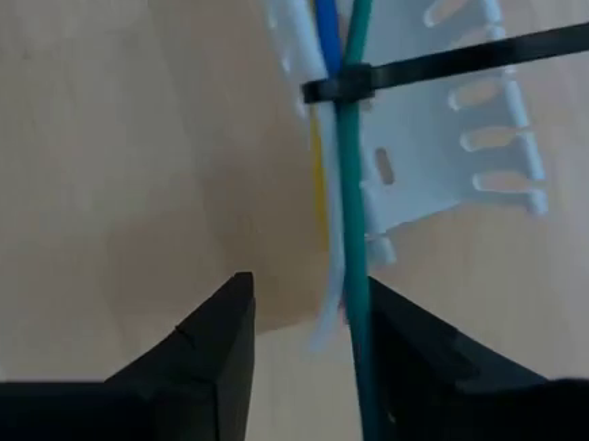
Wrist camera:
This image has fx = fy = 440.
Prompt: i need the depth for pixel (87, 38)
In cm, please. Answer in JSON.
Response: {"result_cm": 15.1}

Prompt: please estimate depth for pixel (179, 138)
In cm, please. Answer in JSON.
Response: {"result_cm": 15.6}

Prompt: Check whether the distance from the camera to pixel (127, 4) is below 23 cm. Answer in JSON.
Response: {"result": true}

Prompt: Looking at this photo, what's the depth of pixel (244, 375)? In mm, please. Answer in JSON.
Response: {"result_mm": 82}

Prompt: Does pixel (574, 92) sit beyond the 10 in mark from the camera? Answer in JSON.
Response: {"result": false}

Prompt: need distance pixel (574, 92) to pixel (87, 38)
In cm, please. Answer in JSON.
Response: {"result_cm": 18.4}

